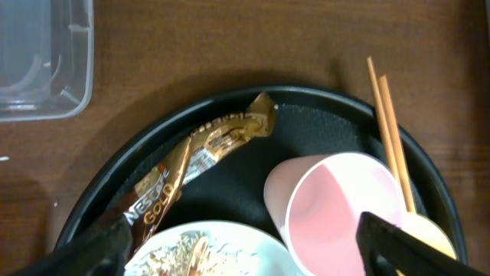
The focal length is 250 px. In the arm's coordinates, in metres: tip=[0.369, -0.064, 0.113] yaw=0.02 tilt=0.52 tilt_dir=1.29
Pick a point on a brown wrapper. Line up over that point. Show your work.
Brown wrapper: at (200, 149)
Spot straight below the gripper: (220, 183)
Gap right in the picture: about -0.017 m
Gap up in the picture: about 0.028 m
Picture right, in the arm's axes = (cos(yaw), sin(yaw)) = (cos(0.02), sin(0.02)) = (1.000, 0.020)
Picture up, in the arm's axes = (-sin(yaw), cos(yaw)) = (-0.020, 1.000)
Move = gap right * picture right + gap up * picture up = -0.017 * (1.000, 0.020) + 0.028 * (-0.020, 1.000) = (-0.018, 0.028) m
Goal = tip + move = (0.369, -0.064) + (-0.018, 0.028) = (0.351, -0.036) m
Length of the move = sqrt((-0.018)^2 + 0.028^2) = 0.033 m
Already lined up (within 0.02 m)? 0.033 >= 0.02, so no
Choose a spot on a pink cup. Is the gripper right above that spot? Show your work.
Pink cup: at (336, 207)
Spot straight below the gripper: (220, 183)
Gap right in the picture: about 0.090 m
Gap up in the picture: about -0.016 m
Picture right, in the arm's axes = (cos(yaw), sin(yaw)) = (cos(0.02), sin(0.02)) = (1.000, 0.020)
Picture up, in the arm's axes = (-sin(yaw), cos(yaw)) = (-0.020, 1.000)
Move = gap right * picture right + gap up * picture up = 0.090 * (1.000, 0.020) + (-0.016) * (-0.020, 1.000) = (0.090, -0.014) m
Goal = tip + move = (0.369, -0.064) + (0.090, -0.014) = (0.459, -0.078) m
Length of the move = sqrt(0.090^2 + (-0.014)^2) = 0.091 m
Lined up (within 0.02 m)? 0.091 >= 0.02, so no
